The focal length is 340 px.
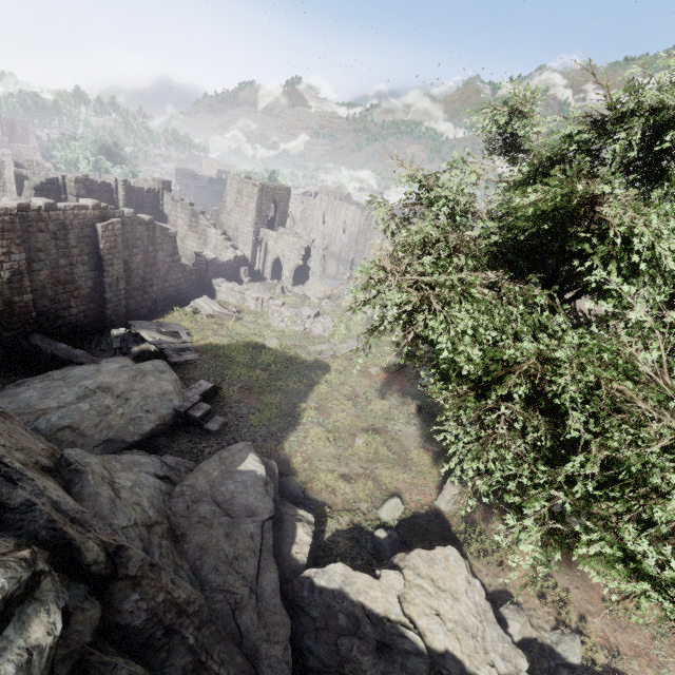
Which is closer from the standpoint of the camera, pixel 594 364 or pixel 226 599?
pixel 594 364

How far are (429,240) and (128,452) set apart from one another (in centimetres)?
1207

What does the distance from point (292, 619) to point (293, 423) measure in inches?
333

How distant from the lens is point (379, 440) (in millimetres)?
15258

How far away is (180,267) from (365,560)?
23.5 m

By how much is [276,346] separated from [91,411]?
1148 centimetres

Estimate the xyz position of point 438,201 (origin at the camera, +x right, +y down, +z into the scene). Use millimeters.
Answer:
(2513, -3382, 8422)

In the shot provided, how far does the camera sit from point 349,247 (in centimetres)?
6322

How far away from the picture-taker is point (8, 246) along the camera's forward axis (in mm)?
14844

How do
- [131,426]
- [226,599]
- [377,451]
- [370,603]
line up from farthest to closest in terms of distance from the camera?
[377,451], [131,426], [370,603], [226,599]

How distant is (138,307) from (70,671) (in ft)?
74.1

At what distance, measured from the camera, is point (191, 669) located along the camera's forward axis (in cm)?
523

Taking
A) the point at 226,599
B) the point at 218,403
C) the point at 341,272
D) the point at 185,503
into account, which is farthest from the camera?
the point at 341,272

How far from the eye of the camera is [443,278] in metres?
6.40

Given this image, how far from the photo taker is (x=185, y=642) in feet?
17.5

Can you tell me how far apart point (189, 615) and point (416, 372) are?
18348 millimetres

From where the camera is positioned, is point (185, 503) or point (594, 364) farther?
point (185, 503)

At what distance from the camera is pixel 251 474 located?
10797 millimetres

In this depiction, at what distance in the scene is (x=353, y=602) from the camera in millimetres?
7641

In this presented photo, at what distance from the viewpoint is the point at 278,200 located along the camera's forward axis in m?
38.2

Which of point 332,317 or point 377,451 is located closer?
point 377,451

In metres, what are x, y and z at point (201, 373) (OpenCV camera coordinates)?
(-7.37, 1.98, 18.34)

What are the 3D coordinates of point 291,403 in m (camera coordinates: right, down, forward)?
(-2.32, 3.34, 17.09)
